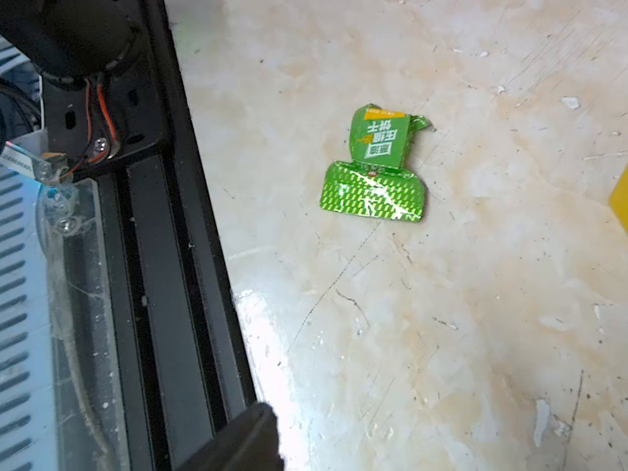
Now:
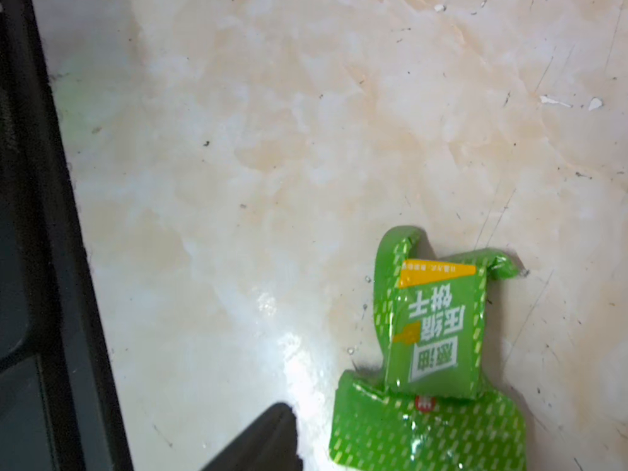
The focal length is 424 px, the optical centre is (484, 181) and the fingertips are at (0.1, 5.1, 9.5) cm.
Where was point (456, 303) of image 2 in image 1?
[393, 128]
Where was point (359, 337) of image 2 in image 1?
[339, 154]
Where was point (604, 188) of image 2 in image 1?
[483, 94]
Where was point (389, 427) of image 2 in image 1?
[352, 186]
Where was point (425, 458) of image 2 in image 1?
[370, 202]
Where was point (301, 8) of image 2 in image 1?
out of view
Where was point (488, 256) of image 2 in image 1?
[413, 116]
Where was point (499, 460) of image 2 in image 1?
[408, 203]
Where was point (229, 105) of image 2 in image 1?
[275, 43]
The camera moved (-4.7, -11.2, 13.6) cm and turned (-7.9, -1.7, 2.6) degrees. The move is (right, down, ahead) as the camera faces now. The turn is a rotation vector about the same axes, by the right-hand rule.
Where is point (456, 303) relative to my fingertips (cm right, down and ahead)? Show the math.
In image 1: (393, 128)
Lens distortion: small
With the camera's turn undone = (393, 128) rotated by (7.9, 1.7, -2.6) degrees = (400, 72)
Parallax in y = 72 − 303 = -231 px
Pixels from centre = 72 − 181 = -109 px
Depth = (focal length × move down − pixels from centre × move ahead) ÷ parallax = (424 × (-11.2) − (-109) × 13.6) ÷ (-231) = (-4748.8 − (-1482.4)) ÷ (-231) = -3266.4 ÷ (-231) = 14.1 cm
Right of the camera ≈ -0.9 cm
Down from the camera ≈ 3.8 cm
From the fingertips = (right, down, depth) − fingertips = (-0.9, 3.8, 14.1) − (0.1, 5.1, 9.5) = (-1.0, -1.3, 4.6) cm
Would closing now pinch that exact spot? no
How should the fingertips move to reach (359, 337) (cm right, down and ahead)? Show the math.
In image 1: (339, 154)
Lens distortion: small
With the camera's turn undone = (339, 154) rotated by (7.9, 1.7, -2.6) degrees = (348, 101)
Parallax in y = 101 − 337 = -236 px
Pixels from centre = 101 − 181 = -80 px
Depth = (focal length × move down − pixels from centre × move ahead) ÷ parallax = (424 × (-11.2) − (-80) × 13.6) ÷ (-236) = (-4748.8 − (-1088)) ÷ (-236) = -3660.8 ÷ (-236) = 15.5 cm
Right of the camera ≈ -4.6 cm
Down from the camera ≈ 5.3 cm
From the fingertips = (right, down, depth) − fingertips = (-4.6, 5.3, 15.5) − (0.1, 5.1, 9.5) = (-4.7, 0.2, 6.0) cm
Would closing now pinch that exact spot? no
